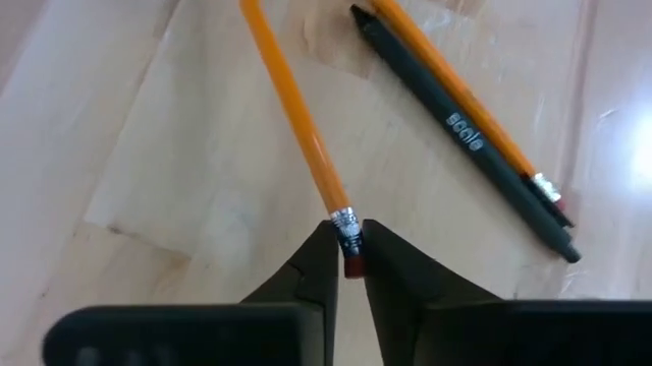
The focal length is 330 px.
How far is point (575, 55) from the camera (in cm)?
15.9
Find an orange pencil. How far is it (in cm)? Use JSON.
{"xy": [440, 72], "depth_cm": 14.4}
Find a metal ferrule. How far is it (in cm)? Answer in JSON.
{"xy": [342, 218], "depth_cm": 9.8}
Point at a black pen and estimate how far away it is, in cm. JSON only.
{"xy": [415, 75], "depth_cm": 14.1}
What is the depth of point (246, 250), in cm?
12.7
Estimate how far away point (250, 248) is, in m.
0.13
